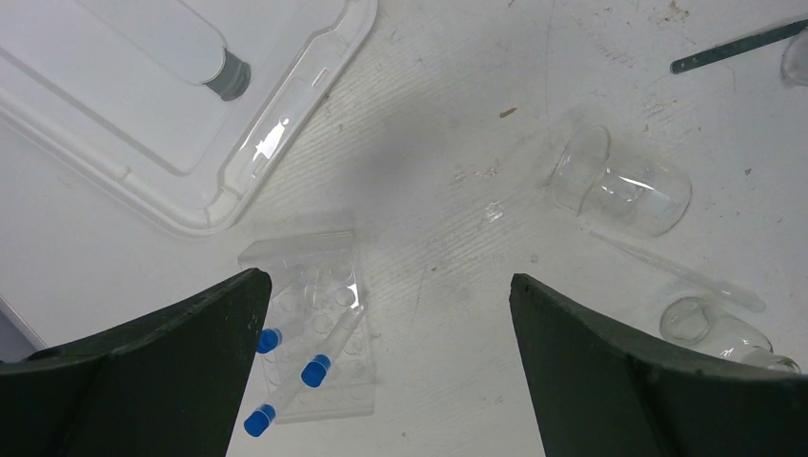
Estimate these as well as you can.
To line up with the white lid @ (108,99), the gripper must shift left.
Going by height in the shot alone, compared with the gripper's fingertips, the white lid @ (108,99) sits higher.
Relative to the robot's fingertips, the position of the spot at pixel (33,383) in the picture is lower.
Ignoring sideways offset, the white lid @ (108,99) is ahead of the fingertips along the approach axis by 16cm.
